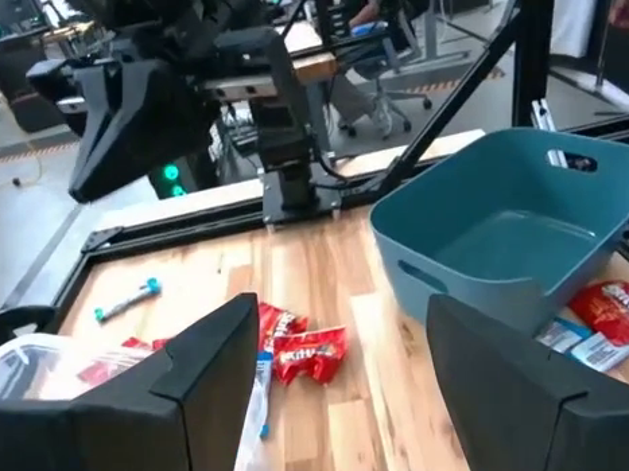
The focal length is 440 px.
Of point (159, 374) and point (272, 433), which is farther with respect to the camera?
point (272, 433)

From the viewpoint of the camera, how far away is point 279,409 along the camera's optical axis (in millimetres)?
430

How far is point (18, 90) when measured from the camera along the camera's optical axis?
480.1 cm

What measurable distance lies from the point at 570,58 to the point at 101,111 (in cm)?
369.5

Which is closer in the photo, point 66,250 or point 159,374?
point 159,374

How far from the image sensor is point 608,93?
2808 mm

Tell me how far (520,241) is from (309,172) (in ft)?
1.04

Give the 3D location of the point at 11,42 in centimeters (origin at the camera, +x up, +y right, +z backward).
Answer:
(209.0, -327.7, -464.7)

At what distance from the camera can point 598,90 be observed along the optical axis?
2.87 metres

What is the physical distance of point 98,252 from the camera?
72.9cm

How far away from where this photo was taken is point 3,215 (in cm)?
330.9

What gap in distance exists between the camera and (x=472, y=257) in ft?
1.79

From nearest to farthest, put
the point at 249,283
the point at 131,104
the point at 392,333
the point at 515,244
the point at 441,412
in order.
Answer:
1. the point at 131,104
2. the point at 441,412
3. the point at 392,333
4. the point at 515,244
5. the point at 249,283

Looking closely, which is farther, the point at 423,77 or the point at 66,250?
the point at 423,77

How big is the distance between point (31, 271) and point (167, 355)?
299.8 cm

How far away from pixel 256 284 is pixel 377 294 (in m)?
0.17

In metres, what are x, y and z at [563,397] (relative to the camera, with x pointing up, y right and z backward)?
(-0.023, 0.035, -0.060)

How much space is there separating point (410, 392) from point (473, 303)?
0.12m

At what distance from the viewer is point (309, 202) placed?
706 millimetres

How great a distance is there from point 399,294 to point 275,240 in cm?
26.5

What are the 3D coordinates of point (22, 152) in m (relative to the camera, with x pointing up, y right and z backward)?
(0.876, -3.092, -4.544)

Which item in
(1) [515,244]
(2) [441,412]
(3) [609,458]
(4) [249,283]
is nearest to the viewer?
(3) [609,458]

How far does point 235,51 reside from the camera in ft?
0.76
